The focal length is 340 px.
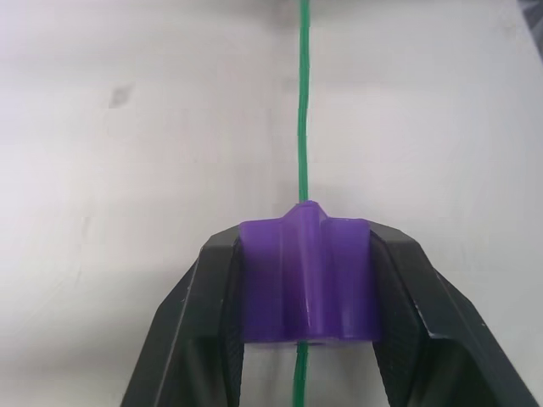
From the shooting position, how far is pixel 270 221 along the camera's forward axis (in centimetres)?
8.7

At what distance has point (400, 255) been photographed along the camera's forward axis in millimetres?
72

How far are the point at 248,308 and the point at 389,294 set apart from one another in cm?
3.1

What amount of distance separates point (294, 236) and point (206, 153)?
0.205 feet

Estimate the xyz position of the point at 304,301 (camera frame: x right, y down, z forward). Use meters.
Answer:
(0.007, 0.021, 0.071)

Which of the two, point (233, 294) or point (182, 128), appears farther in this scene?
point (182, 128)

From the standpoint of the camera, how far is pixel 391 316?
2.73 inches

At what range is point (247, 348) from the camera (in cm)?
8.6

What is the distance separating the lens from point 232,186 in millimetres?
122

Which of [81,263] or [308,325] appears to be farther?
[81,263]

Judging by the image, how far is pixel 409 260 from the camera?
0.071 metres

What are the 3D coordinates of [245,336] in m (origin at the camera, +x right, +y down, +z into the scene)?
(-0.006, 0.031, 0.076)

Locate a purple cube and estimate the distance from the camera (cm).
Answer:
(305, 272), 7.3 cm

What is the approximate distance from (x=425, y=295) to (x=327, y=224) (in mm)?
27

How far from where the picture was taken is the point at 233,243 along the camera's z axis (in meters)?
0.079

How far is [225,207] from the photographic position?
4.68 inches

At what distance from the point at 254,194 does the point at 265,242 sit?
0.040 meters

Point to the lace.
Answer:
(302, 101)
